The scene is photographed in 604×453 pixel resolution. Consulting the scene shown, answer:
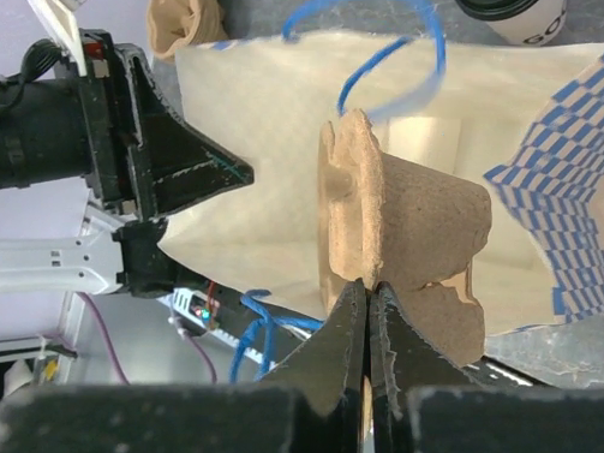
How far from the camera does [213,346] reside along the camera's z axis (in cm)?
72.3

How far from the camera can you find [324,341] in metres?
0.097

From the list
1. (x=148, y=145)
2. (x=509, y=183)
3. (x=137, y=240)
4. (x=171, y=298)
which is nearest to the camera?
(x=509, y=183)

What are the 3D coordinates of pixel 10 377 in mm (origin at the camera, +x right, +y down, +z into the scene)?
(-490, 258, 951)

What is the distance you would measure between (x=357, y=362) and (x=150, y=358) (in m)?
0.772

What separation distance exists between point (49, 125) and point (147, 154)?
51 mm

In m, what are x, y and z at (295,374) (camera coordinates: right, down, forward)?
(-0.001, 0.023, 0.082)

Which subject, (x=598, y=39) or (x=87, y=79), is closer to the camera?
(x=87, y=79)

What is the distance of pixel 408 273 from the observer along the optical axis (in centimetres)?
15.3

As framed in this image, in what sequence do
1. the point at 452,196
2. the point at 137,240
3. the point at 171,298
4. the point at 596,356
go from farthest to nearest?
the point at 171,298, the point at 137,240, the point at 596,356, the point at 452,196

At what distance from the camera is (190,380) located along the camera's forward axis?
0.747m

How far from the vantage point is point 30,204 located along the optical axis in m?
0.873

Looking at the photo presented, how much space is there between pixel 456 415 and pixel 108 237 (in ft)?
2.042

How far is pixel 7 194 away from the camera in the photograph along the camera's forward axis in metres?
0.843

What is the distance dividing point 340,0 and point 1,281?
476 millimetres

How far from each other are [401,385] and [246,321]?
2.043ft

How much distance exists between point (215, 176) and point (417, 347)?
278mm

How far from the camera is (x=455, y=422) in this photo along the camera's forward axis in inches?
1.23

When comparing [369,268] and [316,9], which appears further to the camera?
[316,9]

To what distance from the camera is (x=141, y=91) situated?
0.996ft

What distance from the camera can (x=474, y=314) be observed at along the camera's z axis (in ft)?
0.555

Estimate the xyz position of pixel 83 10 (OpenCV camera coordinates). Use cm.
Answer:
(-32.5, -32.6, 83.7)

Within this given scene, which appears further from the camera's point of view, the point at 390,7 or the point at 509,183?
the point at 390,7
